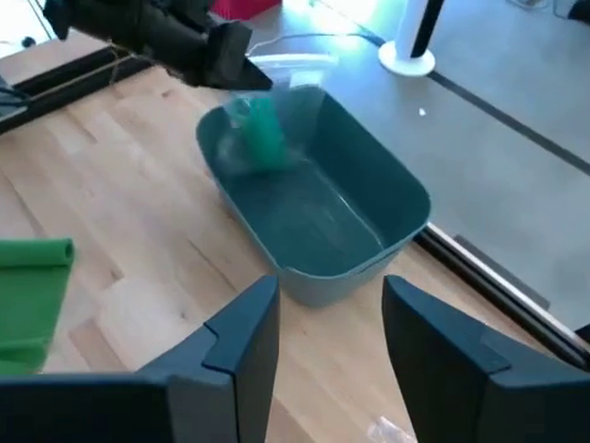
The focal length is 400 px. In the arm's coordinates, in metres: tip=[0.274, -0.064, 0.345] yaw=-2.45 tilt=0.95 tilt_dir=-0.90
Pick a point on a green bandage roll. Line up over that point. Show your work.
Green bandage roll: pixel (259, 133)
Going straight down, the gripper lands at: (293, 433)
Error right in the picture ≈ -0.051 m
Error up in the picture ≈ 0.348 m
Picture right, in the arm's axes = (cos(yaw), sin(yaw)) = (cos(-2.45), sin(-2.45)) = (-0.770, -0.638)
Picture up, in the arm's axes = (-sin(yaw), cos(yaw)) = (0.638, -0.770)
Move = error right × picture right + error up × picture up = -0.051 × (-0.770, -0.638) + 0.348 × (0.638, -0.770) = (0.261, -0.235) m
New position = tip + move = (0.274, -0.064) + (0.261, -0.235) = (0.535, -0.299) m
Distance to move = √(0.261² + (-0.235)²) = 0.351 m
Lined up already (within 0.02 m)? 0.351 ≥ 0.02, so no
